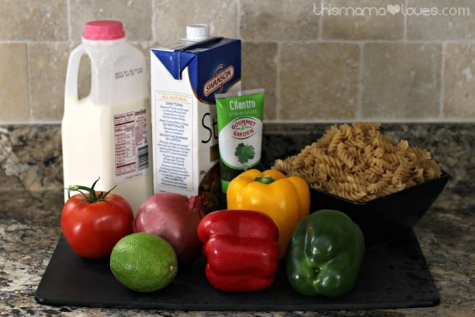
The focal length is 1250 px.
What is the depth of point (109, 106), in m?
1.428
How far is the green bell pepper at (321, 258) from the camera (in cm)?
131.0
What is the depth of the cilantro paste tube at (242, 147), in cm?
143.8
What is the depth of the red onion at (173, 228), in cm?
137.3
